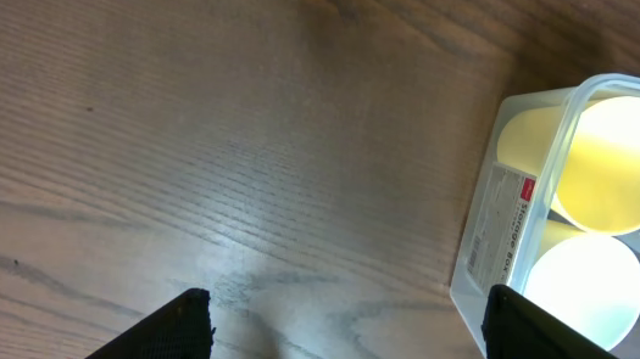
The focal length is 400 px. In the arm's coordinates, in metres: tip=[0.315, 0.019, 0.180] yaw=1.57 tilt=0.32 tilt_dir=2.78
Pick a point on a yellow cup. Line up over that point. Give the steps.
Yellow cup: at (624, 168)
Where the gripper would land: (307, 172)
Error right in the picture ≈ 0.186 m
Error up in the picture ≈ 0.012 m
Picture right, in the arm's axes = (cos(yaw), sin(yaw)) = (cos(1.57), sin(1.57)) = (0.001, 1.000)
Picture up, in the arm's axes = (-sin(yaw), cos(yaw)) = (-1.000, 0.001)
Move = error right × picture right + error up × picture up = 0.186 × (0.001, 1.000) + 0.012 × (-1.000, 0.001) = (-0.012, 0.186) m
Goal = tip + move = (0.315, 0.019) + (-0.012, 0.186) = (0.303, 0.205) m
Length of the move = √((-0.012)² + 0.186²) = 0.186 m
Lined up before moving (within 0.02 m)? 0.186 ≥ 0.02, so no
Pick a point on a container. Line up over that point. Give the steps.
Container: at (513, 192)
Where the gripper would land: (307, 172)
Error right in the picture ≈ 0.119 m
Error up in the picture ≈ -0.002 m
Picture right, in the arm's axes = (cos(yaw), sin(yaw)) = (cos(1.57), sin(1.57)) = (0.001, 1.000)
Picture up, in the arm's axes = (-sin(yaw), cos(yaw)) = (-1.000, 0.001)
Move = error right × picture right + error up × picture up = 0.119 × (0.001, 1.000) + (-0.002) × (-1.000, 0.001) = (0.002, 0.119) m
Goal = tip + move = (0.315, 0.019) + (0.002, 0.119) = (0.317, 0.138) m
Length of the move = √(0.002² + 0.119²) = 0.119 m
Lined up before moving (within 0.02 m)? 0.119 ≥ 0.02, so no
